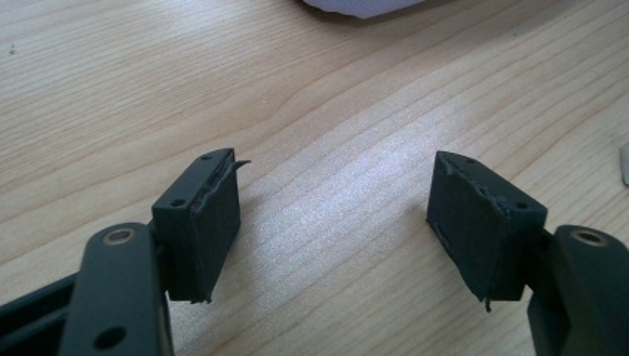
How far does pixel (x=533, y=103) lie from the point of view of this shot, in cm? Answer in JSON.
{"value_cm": 13.0}

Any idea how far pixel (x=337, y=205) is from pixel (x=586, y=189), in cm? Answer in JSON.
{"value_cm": 8.9}

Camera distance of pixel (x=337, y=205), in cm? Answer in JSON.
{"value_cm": 10.9}

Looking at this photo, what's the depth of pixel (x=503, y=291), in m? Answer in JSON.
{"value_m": 0.074}

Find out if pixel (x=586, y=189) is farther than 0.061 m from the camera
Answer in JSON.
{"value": true}

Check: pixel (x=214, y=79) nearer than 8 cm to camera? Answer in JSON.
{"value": false}

